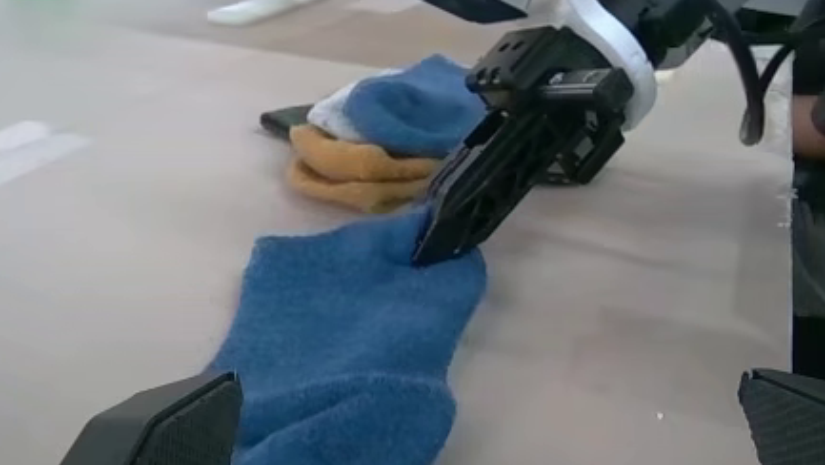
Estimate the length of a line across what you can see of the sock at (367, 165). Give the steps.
Real size ~ 6.2 cm
Opposite edges: (292, 145), (415, 179)
Size in pixels = sqrt((415 - 292)**2 + (179 - 145)**2) = 128 px
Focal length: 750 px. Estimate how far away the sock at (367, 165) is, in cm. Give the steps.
Depth = focal length * real size / size in pixels = 750 * 6.2 / 128 = 36.3 cm
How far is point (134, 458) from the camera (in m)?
0.071
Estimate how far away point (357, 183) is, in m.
0.354
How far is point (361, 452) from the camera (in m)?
0.203
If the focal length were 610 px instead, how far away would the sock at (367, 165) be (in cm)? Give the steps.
Depth = focal length * real size / size in pixels = 610 * 6.2 / 128 = 29.5 cm
